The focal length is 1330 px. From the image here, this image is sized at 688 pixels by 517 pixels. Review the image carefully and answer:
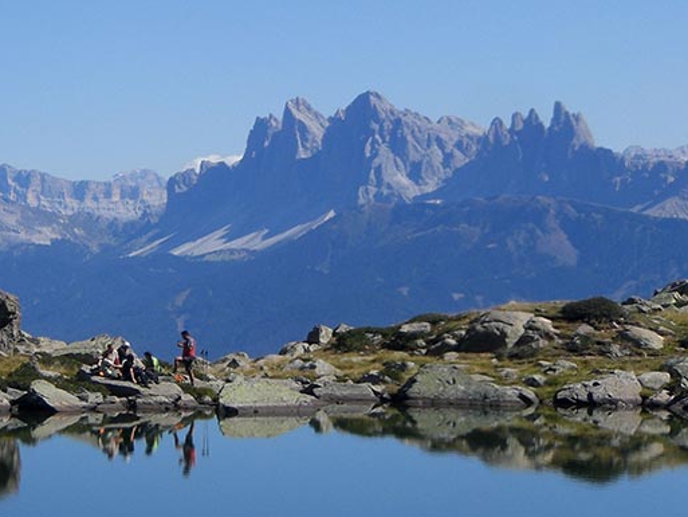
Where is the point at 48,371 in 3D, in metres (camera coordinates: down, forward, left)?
(6.23, 72.74, 16.35)

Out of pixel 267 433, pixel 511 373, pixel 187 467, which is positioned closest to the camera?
pixel 187 467

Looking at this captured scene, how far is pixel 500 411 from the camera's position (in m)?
71.6

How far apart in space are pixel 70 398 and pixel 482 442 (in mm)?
22887

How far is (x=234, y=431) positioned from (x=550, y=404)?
18758 millimetres

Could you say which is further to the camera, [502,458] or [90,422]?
[90,422]

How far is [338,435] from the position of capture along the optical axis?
62238 millimetres

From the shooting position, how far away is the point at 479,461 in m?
54.3

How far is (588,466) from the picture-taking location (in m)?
52.3

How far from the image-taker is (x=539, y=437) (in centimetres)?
6109

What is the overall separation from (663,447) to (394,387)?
21.9 metres

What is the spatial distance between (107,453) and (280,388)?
1838cm

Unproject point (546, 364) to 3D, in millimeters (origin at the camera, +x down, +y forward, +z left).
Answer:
(6295, 78993, -11970)

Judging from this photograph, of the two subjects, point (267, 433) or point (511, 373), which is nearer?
point (267, 433)

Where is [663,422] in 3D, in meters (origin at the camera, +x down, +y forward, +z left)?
(8.15, 66.35, -15.84)

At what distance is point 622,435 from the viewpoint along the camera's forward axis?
201 feet

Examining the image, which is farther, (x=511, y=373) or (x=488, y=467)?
(x=511, y=373)

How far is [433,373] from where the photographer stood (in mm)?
75157

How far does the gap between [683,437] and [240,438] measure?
799 inches

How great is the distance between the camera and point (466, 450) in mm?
57438

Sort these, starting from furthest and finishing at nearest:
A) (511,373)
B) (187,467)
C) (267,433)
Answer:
(511,373) → (267,433) → (187,467)

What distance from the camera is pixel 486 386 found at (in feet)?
242

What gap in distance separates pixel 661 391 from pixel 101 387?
30.3 m
